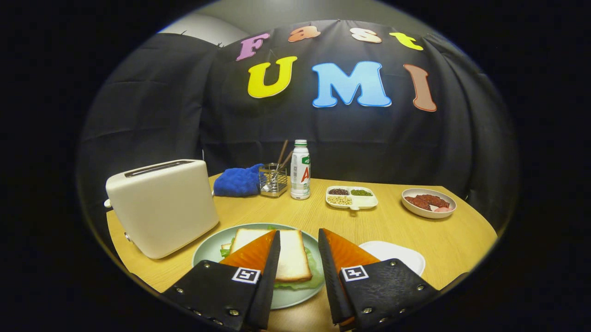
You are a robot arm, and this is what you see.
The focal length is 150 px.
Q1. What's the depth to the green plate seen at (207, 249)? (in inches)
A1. 7.4

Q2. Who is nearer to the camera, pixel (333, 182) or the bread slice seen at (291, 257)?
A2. bread slice seen at (291, 257)

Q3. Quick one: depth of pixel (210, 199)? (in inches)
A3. 10.4

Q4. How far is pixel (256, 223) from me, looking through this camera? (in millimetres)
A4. 279

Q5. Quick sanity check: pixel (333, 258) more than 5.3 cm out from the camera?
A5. Yep.

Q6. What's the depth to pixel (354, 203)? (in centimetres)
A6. 39.9

